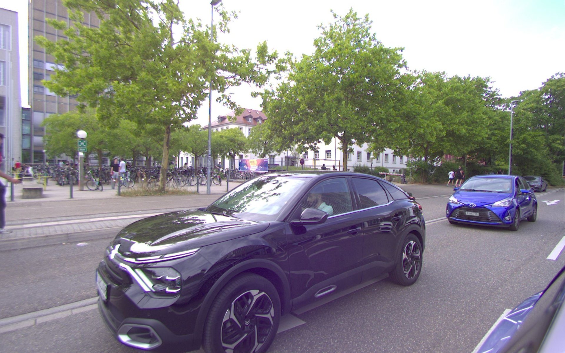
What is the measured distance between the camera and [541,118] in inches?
1704

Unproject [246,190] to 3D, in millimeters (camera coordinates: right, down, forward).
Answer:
(-439, 224, 3936)

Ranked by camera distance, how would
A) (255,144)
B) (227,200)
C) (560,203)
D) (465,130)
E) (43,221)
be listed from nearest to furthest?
(227,200) < (43,221) < (560,203) < (465,130) < (255,144)

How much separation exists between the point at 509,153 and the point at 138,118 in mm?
36371

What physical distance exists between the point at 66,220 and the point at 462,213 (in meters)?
10.2

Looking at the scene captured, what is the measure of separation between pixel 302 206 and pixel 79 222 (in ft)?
17.8

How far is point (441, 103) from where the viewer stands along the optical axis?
87.4 ft

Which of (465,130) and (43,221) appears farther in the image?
(465,130)

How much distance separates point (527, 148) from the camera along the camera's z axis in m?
29.3

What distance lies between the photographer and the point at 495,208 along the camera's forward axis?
25.3ft

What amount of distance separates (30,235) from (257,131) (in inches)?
1023

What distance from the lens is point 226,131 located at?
120ft

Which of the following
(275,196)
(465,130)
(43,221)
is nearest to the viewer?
(275,196)

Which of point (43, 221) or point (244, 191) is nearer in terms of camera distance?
point (244, 191)

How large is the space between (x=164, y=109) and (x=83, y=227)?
4.83 metres

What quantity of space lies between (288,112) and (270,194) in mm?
15820

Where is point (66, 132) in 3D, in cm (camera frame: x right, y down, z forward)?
(-1478, -271, 2033)

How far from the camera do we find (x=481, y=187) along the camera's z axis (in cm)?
984

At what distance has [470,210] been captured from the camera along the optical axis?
8.12 metres

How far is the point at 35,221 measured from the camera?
6600mm

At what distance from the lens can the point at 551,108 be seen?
40.7 metres

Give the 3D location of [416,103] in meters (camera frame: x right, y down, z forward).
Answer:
(8.36, -4.09, 17.76)

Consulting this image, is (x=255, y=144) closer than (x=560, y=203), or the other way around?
(x=560, y=203)
